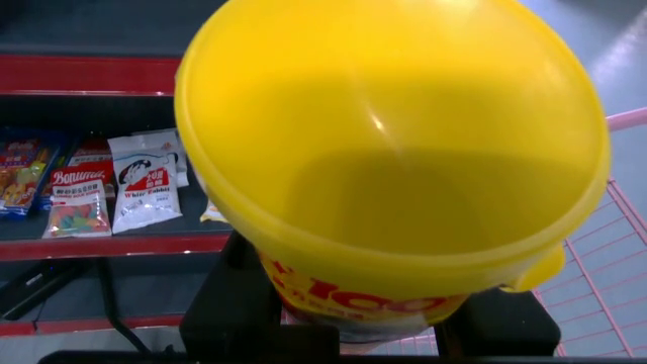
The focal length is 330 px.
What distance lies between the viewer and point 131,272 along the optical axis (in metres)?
1.039

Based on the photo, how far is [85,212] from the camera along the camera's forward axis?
684mm

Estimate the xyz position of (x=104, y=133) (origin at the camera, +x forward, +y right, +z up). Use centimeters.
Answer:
(83.3, -53.7, 13.3)

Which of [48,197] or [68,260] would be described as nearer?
[48,197]

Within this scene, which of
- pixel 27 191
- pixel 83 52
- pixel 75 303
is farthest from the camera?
pixel 75 303

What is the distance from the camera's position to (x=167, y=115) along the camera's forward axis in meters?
0.803

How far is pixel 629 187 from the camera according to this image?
1507mm

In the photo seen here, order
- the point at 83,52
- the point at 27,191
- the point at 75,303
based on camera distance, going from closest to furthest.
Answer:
the point at 83,52
the point at 27,191
the point at 75,303

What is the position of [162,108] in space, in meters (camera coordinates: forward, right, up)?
(0.790, -0.373, 0.186)

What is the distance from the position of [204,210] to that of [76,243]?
0.256m

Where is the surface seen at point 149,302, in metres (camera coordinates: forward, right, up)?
(0.996, -0.507, -0.347)

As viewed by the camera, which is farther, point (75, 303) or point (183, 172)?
point (75, 303)

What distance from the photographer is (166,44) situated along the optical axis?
36.5 centimetres

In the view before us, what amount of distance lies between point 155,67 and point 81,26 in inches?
4.35

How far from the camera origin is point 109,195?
0.714 metres

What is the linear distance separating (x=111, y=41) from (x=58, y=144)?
0.556 m

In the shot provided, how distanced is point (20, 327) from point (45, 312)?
0.215 ft

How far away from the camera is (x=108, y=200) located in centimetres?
70.9

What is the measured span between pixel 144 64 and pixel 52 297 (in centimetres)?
99.2

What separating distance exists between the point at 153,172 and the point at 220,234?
20.4 centimetres

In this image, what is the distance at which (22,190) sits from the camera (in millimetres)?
695

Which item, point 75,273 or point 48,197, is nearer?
point 48,197

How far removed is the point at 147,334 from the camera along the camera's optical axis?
1011 millimetres
